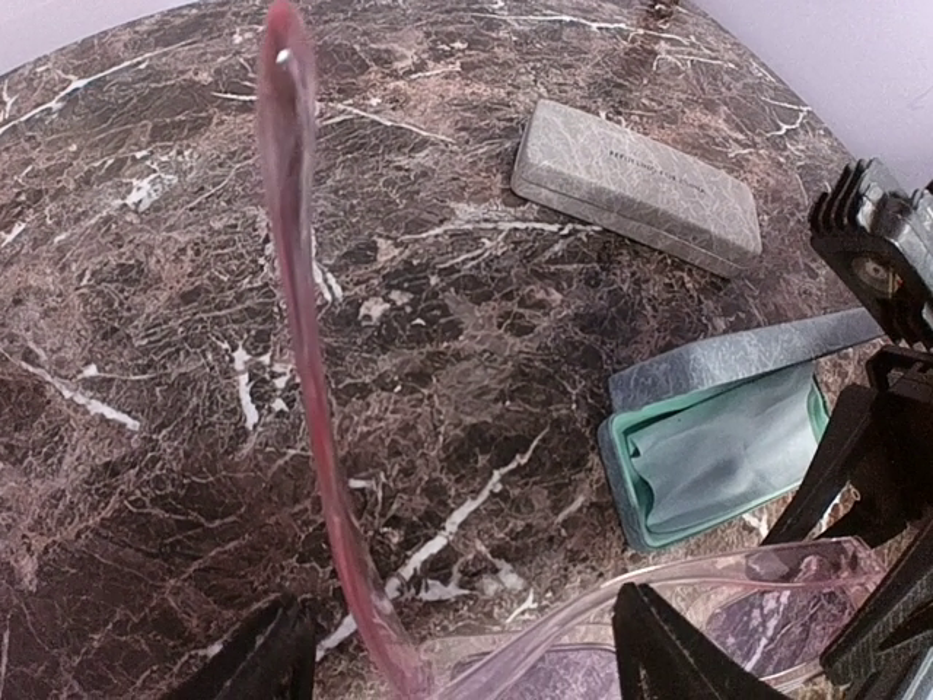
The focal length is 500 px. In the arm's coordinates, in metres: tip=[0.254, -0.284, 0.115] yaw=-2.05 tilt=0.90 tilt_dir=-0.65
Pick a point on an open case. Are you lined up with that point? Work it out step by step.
Open case: pixel (715, 452)
Spot straight below the gripper: (410, 601)
Error right in the image ≈ 0.148 m
Error up in the image ≈ 0.061 m
Image right, in the arm's axes = (cos(yaw), sin(yaw)) = (cos(-2.05), sin(-2.05)) = (-0.461, -0.887)
Image up, in the arm's axes = (-sin(yaw), cos(yaw)) = (0.887, -0.461)
Move = error right × image right + error up × image up = 0.148 × (-0.461, -0.887) + 0.061 × (0.887, -0.461) = (-0.014, -0.159) m
Goal = tip + move = (0.254, -0.284) + (-0.014, -0.159) = (0.240, -0.443) m
Length of the move = √((-0.014)² + (-0.159)²) = 0.160 m
Lined up (within 0.02 m)? 0.160 ≥ 0.02, so no
